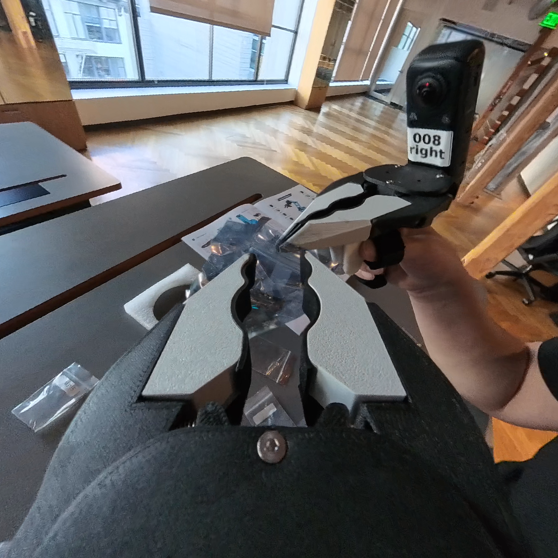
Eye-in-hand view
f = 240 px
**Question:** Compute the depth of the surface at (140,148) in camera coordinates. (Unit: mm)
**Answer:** 2713

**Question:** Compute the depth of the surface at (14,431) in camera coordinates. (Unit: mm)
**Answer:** 238

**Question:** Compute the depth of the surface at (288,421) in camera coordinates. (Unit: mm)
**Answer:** 298

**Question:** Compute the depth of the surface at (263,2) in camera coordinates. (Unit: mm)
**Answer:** 3659

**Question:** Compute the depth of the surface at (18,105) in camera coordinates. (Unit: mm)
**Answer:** 1890

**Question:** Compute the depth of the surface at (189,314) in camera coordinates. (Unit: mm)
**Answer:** 89

